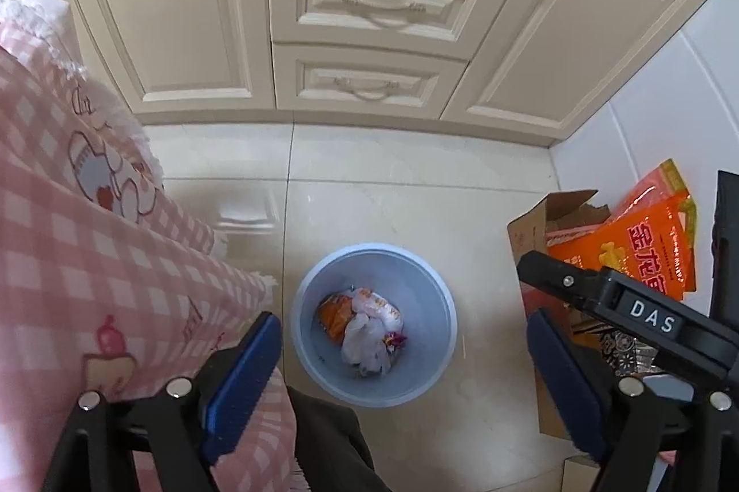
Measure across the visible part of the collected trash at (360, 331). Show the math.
Actual size ~ 13.9 cm
Opposite edges: (340, 345), (397, 309)
Size in the image = sqrt((397 - 340)**2 + (345 - 309)**2) = 67 px
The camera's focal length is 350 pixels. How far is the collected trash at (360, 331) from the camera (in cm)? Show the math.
Depth = focal length * actual size / size in the image = 350 * 13.9 / 67 = 72.6 cm
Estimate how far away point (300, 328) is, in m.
0.468
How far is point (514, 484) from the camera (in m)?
0.675
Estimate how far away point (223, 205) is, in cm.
76.4
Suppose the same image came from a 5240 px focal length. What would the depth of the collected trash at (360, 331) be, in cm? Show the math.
Depth = focal length * actual size / size in the image = 5240 * 13.9 / 67 = 1087.1 cm
